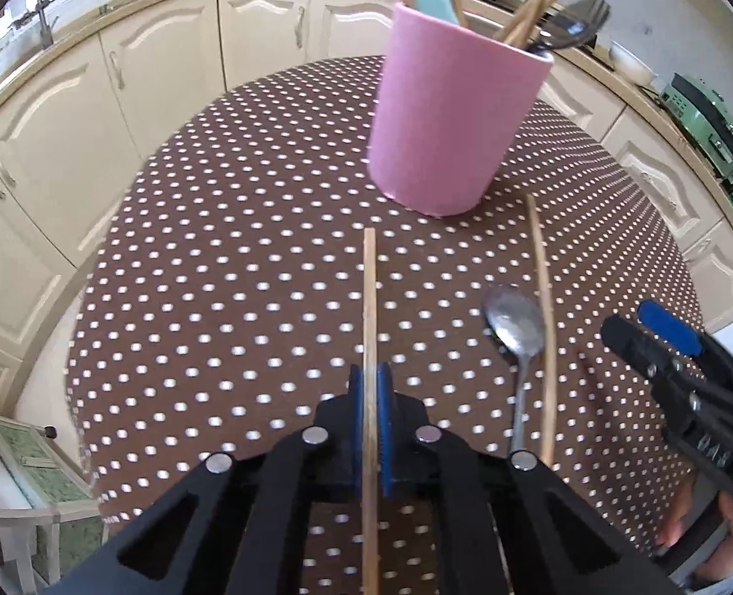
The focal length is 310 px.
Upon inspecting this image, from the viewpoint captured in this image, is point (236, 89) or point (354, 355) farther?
point (236, 89)

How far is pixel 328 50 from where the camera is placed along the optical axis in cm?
63.5

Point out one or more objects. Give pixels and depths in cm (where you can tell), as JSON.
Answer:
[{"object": "metal spoon", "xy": [515, 322], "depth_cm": 14.3}, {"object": "wooden chopstick", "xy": [370, 287], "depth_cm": 14.2}, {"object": "pink cup", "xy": [449, 126], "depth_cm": 10.9}, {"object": "glass-topped stand", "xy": [27, 468]}]

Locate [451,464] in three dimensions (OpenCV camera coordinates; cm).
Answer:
(2.0, 4.0, 6.4)

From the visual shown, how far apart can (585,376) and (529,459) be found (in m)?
0.116

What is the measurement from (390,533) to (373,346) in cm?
8.2

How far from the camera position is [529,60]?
0.077 m

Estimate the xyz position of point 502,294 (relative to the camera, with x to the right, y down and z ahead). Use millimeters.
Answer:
(71, -2, 152)

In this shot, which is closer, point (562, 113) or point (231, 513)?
point (231, 513)

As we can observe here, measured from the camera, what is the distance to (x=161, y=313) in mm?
125

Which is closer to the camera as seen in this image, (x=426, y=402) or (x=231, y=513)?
(x=231, y=513)

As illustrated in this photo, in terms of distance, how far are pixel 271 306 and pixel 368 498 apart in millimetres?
93

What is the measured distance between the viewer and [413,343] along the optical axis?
0.137 meters

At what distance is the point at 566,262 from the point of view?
0.175 meters

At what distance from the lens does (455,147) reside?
0.117 meters

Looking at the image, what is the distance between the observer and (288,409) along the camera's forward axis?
4.61 inches

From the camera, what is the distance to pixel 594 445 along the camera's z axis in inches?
4.89

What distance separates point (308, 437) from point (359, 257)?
0.097 m
